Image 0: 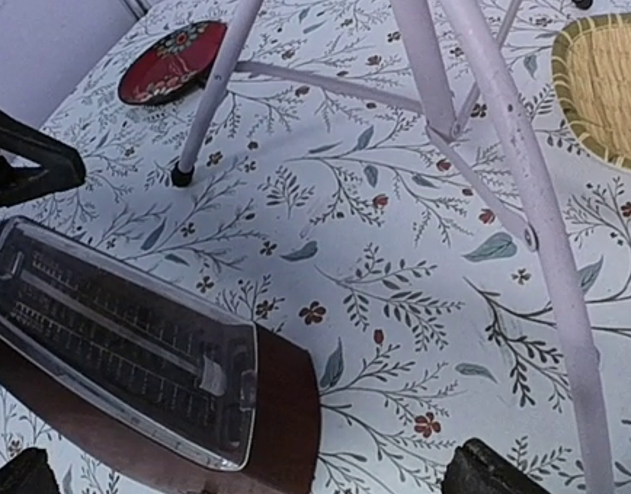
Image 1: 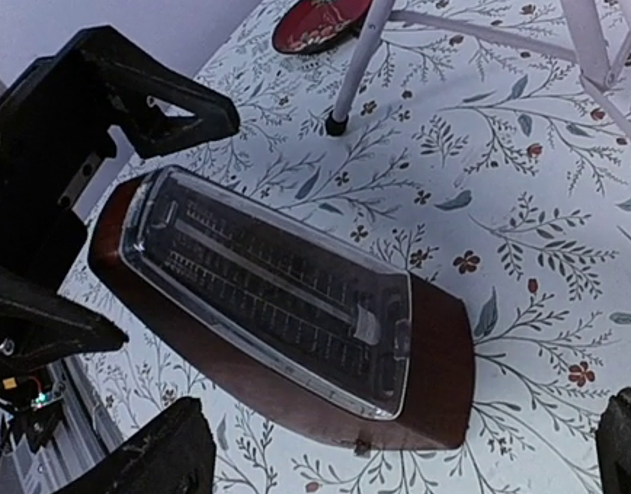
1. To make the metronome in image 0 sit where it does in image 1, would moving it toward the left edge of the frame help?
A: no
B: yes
A: no
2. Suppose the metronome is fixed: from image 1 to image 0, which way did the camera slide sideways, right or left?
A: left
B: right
B: right
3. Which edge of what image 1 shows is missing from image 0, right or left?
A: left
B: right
A: left
